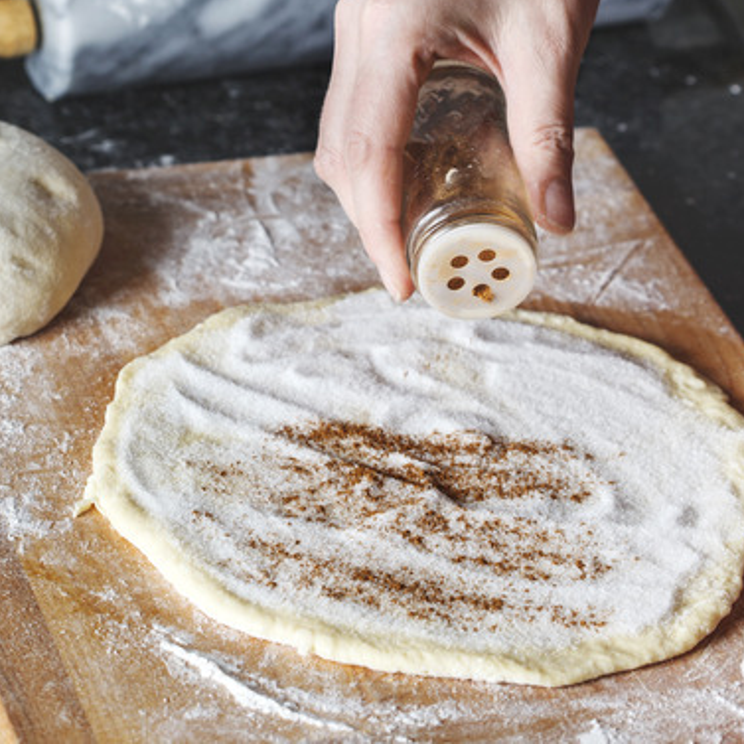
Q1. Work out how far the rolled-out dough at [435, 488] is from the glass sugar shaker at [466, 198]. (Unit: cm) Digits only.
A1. 10.7

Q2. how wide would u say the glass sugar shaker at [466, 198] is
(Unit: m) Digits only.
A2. 0.038

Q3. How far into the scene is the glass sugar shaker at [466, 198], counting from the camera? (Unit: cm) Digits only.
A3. 74.1

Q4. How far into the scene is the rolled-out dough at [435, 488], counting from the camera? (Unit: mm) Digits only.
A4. 789

